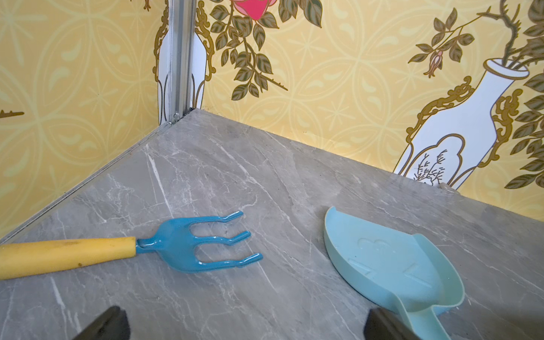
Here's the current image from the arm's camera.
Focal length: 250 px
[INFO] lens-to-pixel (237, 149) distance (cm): 43.4
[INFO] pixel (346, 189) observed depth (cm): 42.3
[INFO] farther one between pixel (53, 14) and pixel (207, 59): pixel (207, 59)
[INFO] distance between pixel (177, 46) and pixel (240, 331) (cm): 46.5
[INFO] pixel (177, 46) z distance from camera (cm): 46.9
